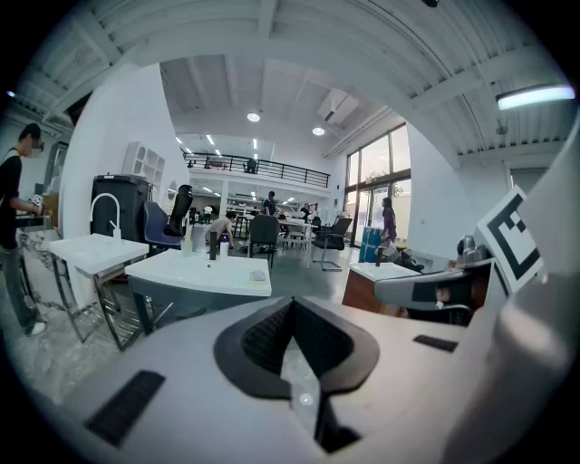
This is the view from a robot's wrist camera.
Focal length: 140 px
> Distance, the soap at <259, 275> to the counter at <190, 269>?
About 0.356 metres, straight-line.
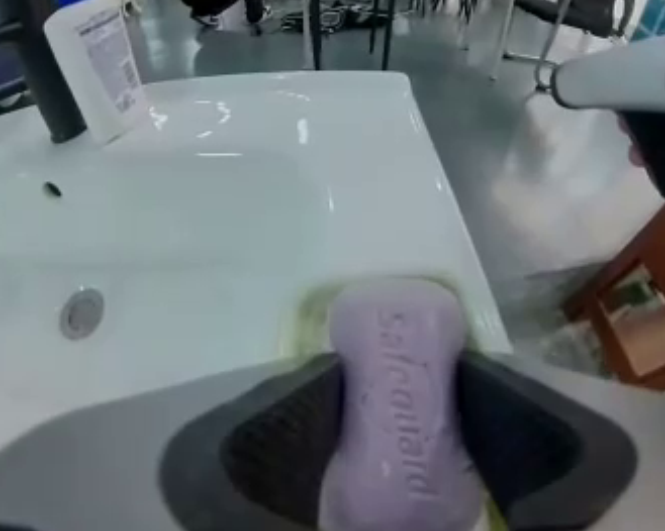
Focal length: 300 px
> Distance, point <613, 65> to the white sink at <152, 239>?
About 0.260 metres, straight-line.
